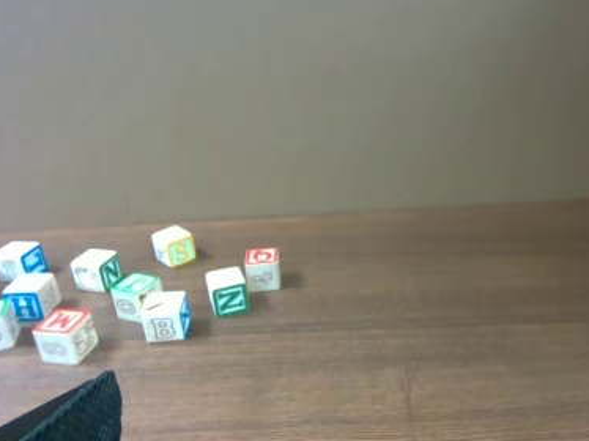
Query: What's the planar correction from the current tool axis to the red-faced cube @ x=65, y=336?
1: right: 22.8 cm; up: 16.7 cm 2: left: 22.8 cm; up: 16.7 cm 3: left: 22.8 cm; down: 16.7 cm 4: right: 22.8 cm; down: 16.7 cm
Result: 3
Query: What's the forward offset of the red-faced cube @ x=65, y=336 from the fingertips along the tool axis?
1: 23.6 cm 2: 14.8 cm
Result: 1
